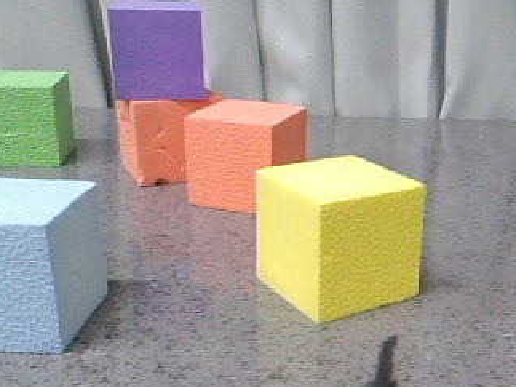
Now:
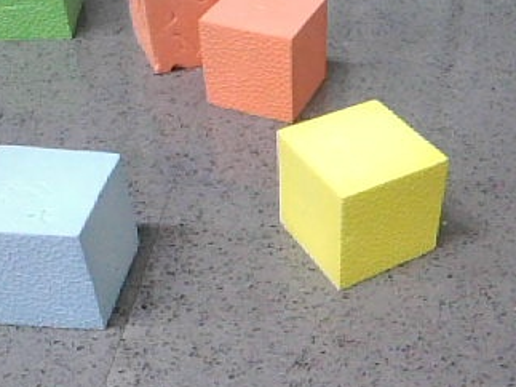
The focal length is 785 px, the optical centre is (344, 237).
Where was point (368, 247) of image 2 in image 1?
[347, 274]
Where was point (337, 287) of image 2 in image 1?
[316, 321]
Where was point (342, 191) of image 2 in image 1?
[319, 199]
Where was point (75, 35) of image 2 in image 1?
[64, 164]
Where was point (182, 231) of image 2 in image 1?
[155, 284]
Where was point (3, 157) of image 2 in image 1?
out of view
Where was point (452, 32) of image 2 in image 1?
[426, 164]
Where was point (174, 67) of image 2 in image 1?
[158, 181]
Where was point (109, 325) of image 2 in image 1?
[67, 350]
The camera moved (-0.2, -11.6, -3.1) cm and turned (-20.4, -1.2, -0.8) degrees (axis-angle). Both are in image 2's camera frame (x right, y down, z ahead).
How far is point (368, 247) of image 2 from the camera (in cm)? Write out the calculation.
In image 1: (347, 274)
Lens distortion: small
Corrected for the turn = (347, 274) rotated by (20.4, 1.2, 0.8) degrees = (366, -13)
Parallax in y = -13 - 247 = -260 px
Pixels from centre = -13 - 237 = -250 px
Depth = (focal length × move down - pixels from centre × move ahead) / parallax = (785 × (-11.6) - (-250) × (-3.1)) / (-260) = (-9106 - 775) / (-260) = -9881 / (-260) = 38.0 cm
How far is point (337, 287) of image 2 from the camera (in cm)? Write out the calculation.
In image 1: (316, 321)
Lens distortion: small
Corrected for the turn = (316, 321) rotated by (20.4, 1.2, 0.8) degrees = (333, 37)
Parallax in y = 37 - 287 = -250 px
Pixels from centre = 37 - 237 = -200 px
Depth = (focal length × move down - pixels from centre × move ahead) / parallax = (785 × (-11.6) - (-200) × (-3.1)) / (-250) = (-9106 - 620) / (-250) = -9726 / (-250) = 38.9 cm
